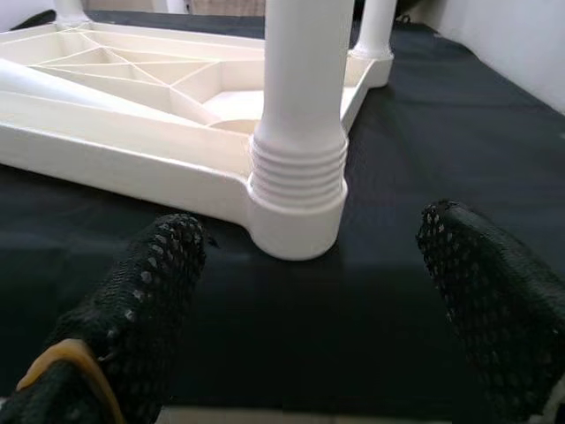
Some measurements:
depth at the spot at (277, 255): 18 centimeters
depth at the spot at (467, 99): 39 centimeters
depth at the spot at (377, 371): 18 centimeters
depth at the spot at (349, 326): 17 centimeters
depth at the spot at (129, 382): 6 centimeters
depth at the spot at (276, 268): 17 centimeters
